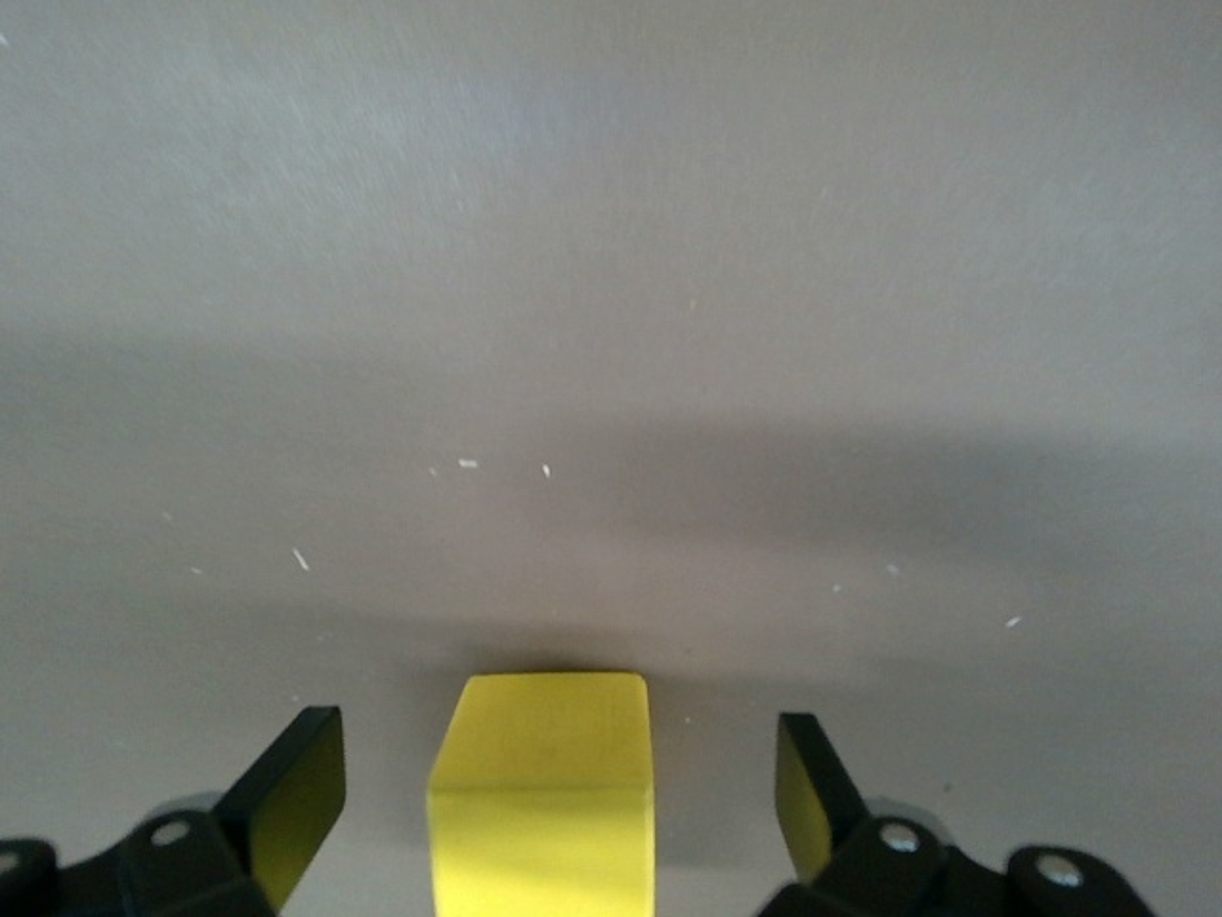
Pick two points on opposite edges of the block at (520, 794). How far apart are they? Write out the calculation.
True size ≈ 4.9 cm
Endpoints: (428, 794), (652, 794)
Size in pixels = 652 - 428 = 224 px
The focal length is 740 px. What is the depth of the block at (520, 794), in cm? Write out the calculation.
Depth = focal length · true size / size in pixels = 740 · 4.9 / 224 = 16.2 cm
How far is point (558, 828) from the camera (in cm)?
16.1
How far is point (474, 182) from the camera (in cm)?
18.0
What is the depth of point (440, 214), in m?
0.182
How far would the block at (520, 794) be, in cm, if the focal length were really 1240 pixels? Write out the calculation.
Depth = focal length · true size / size in pixels = 1240 · 4.9 / 224 = 27.1 cm
